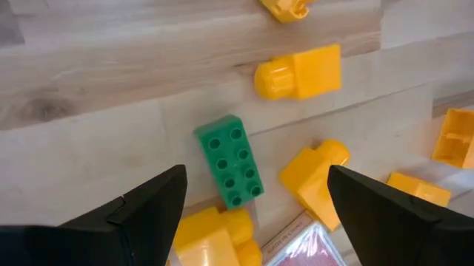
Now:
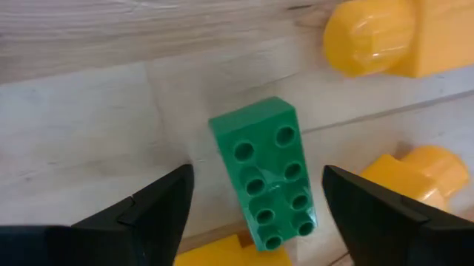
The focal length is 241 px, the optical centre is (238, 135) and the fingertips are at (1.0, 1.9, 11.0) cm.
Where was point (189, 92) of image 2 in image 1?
[182, 114]
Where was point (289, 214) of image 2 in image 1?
[244, 182]
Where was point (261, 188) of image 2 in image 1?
[225, 165]
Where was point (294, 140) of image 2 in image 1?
[242, 136]
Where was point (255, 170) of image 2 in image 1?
[221, 154]
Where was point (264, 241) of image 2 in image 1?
[230, 200]
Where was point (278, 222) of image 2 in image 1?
[238, 188]
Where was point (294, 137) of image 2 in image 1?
[241, 134]
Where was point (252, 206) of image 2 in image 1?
[222, 177]
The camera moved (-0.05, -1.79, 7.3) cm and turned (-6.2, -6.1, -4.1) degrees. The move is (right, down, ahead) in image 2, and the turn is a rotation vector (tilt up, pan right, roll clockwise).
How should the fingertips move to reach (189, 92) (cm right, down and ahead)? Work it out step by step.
In image 1: (182, 114)
Lens distortion: small
Without the rotation = (182, 114) rotated by (6.2, 6.1, 4.1) degrees = (210, 85)
Disparity in x = 210 − 189 = 21 px
Pixels from centre = 210 − 238 = -28 px
Depth = (focal length × move right − pixels from centre × move ahead) / disparity = (241 × (-0.05) − (-28) × 7.3) / 21 = (-12.05 − (-204.4)) / 21 = 192.35 / 21 = 9.2 cm
Right of the camera = (x − centre x) × depth / focal length = (189 − 238) × 9.2 / 241 = -1.9 cm
Down from the camera = (y − centre y) × depth / focal length = (92 − 135) × 9.2 / 241 = -1.6 cm
From the fingertips = (right, down, depth) − fingertips = (-1.9, -1.6, 9.2) − (1.0, 1.9, 11.0) = (-2.9, -3.5, -1.8) cm
If I closed now, would that point be between the fingertips? no
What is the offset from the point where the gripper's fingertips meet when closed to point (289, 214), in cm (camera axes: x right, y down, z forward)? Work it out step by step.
In image 1: (244, 182)
Lens distortion: small
Without the rotation = (244, 182) rotated by (6.2, 6.1, 4.1) degrees = (267, 157)
Disparity in y = 157 − 214 = -57 px
Pixels from centre = 157 − 135 = 22 px
Depth = (focal length × move down − pixels from centre × move ahead) / disparity = (241 × (-1.79) − 22 × 7.3) / (-57) = (-431.39 − 160.6) / (-57) = -591.99 / (-57) = 10.4 cm
Right of the camera = (x − centre x) × depth / focal length = (289 − 238) × 10.4 / 241 = 2.2 cm
Down from the camera = (y − centre y) × depth / focal length = (214 − 135) × 10.4 / 241 = 3.4 cm
From the fingertips = (right, down, depth) − fingertips = (2.2, 3.4, 10.4) − (1.0, 1.9, 11.0) = (1.2, 1.5, -0.6) cm
If I closed now, would that point be between the fingertips? maybe
